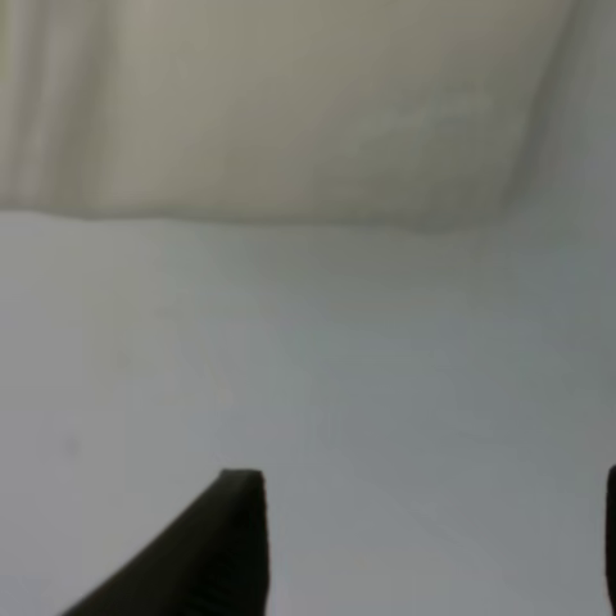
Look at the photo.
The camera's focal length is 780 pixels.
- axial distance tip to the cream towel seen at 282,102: 95 millimeters
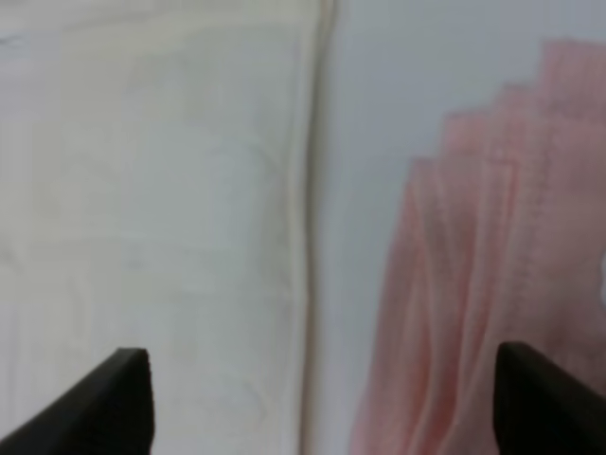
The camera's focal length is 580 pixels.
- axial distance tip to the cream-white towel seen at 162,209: 133 millimeters
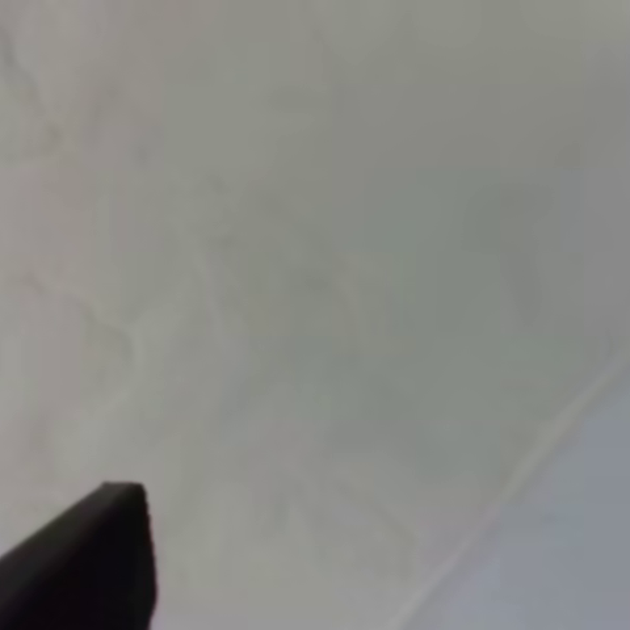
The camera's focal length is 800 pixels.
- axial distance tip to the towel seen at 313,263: 104 millimeters
